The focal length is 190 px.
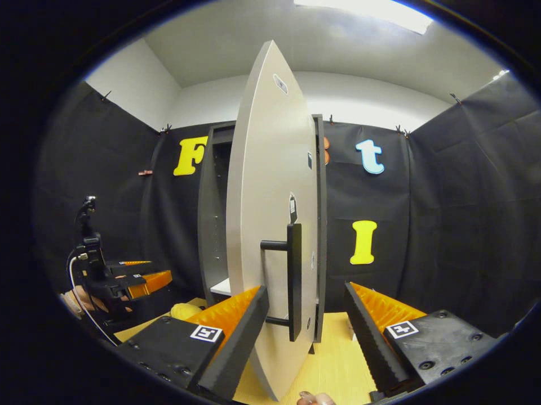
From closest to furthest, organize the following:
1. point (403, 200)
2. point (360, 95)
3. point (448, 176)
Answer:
point (448, 176), point (403, 200), point (360, 95)

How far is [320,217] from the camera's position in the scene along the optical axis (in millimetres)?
500

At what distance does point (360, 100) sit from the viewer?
1.54 metres

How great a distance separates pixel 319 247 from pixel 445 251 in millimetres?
1018

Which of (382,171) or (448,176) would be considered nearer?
(448,176)

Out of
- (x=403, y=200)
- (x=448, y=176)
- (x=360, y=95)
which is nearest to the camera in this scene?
(x=448, y=176)

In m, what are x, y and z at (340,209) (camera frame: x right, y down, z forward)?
(0.498, 0.056, 1.215)

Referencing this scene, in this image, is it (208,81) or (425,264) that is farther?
(208,81)

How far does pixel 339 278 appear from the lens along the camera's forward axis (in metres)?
1.09

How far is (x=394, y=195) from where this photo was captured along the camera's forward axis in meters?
1.17

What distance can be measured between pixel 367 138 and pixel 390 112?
0.69m

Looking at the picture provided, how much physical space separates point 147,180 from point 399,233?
2.00 metres

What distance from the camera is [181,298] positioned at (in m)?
0.99

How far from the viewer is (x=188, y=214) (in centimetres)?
110.6

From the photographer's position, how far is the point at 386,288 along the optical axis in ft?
3.24

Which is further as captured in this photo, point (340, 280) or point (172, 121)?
point (172, 121)

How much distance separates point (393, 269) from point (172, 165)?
6.168 ft

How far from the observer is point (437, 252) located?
77.8cm

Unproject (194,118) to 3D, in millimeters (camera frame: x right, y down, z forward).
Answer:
(-852, -999, 1622)

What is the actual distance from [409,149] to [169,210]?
2.08 metres

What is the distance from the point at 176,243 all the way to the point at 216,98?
172.4 cm

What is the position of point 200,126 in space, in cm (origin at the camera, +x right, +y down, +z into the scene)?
(-59.6, -69.7, 128.1)

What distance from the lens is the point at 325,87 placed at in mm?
1666
